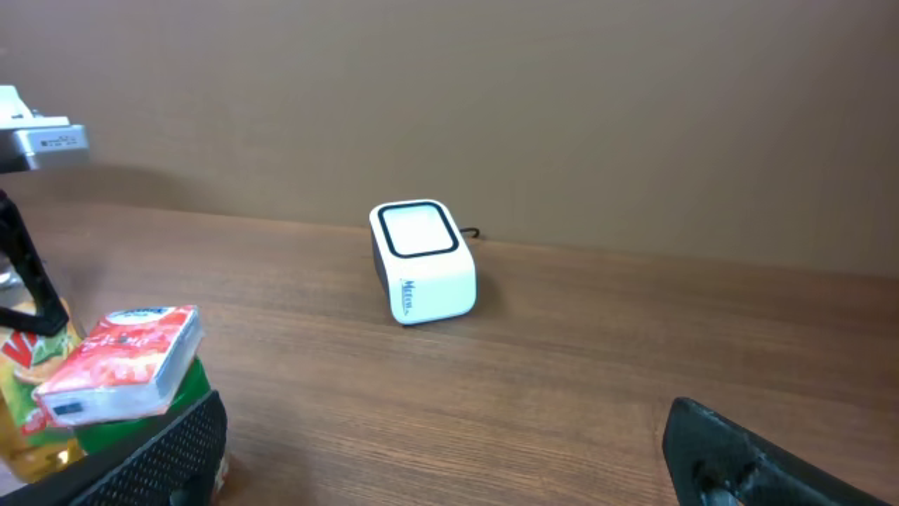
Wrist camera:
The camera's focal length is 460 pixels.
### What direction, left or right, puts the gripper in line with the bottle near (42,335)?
With the gripper as reference, the bottle near (42,335) sits to the left.

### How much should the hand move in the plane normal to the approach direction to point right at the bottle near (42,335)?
The sideways and vertical offset from the gripper's axis to the bottle near (42,335) is 23.6 cm to the left and 8.2 cm down.

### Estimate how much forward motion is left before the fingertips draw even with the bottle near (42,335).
The along-axis distance from the fingertips to the bottle near (42,335) works out to 14.6 cm.

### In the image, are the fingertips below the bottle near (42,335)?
Yes.

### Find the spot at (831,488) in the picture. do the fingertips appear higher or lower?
In the picture, the fingertips appear higher than the spot at (831,488).

